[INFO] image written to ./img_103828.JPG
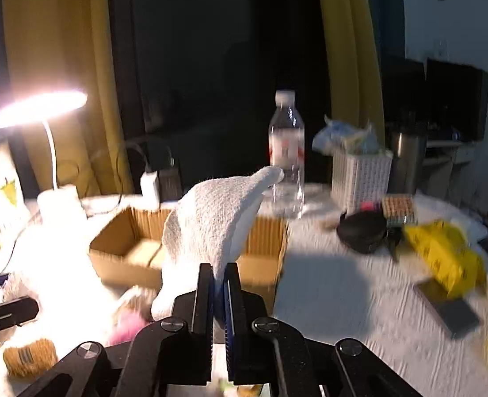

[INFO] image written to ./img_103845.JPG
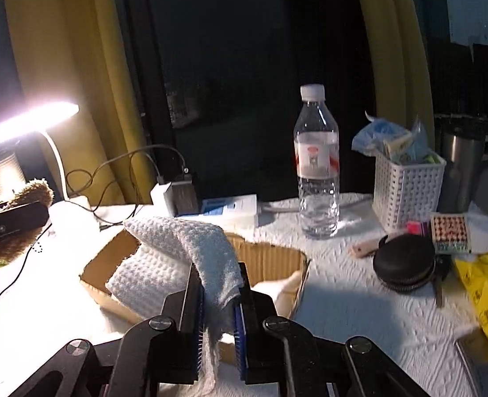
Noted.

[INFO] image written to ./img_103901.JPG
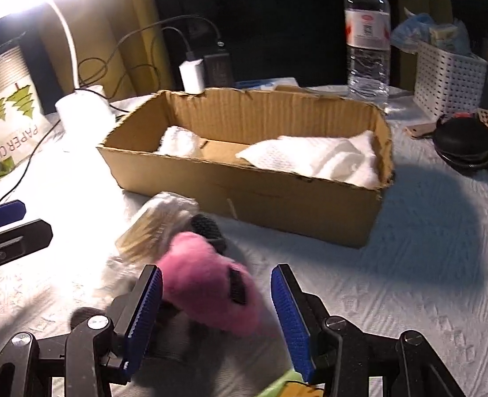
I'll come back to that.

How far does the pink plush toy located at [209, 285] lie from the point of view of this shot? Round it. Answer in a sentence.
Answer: That's 0.13 metres.
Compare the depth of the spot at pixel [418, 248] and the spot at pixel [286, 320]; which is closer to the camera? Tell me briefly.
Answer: The spot at pixel [286, 320], it seems.
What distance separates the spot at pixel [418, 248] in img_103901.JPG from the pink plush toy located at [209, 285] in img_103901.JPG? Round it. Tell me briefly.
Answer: Just about 0.17 metres.
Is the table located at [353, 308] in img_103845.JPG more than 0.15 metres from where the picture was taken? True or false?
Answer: True.
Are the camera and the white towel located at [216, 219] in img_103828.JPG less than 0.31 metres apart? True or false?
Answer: True.
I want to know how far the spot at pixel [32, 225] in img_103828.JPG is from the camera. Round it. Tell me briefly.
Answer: 0.48 metres or so.
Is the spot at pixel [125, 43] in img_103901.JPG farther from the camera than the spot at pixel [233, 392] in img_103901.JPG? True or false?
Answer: True.
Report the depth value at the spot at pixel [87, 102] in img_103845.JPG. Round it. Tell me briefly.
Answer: 0.55 metres, roughly.
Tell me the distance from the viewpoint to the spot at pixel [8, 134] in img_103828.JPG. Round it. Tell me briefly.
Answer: 0.39 metres from the camera.
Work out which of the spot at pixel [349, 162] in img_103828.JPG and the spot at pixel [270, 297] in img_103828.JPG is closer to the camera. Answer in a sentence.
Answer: The nearer one is the spot at pixel [270, 297] in img_103828.JPG.
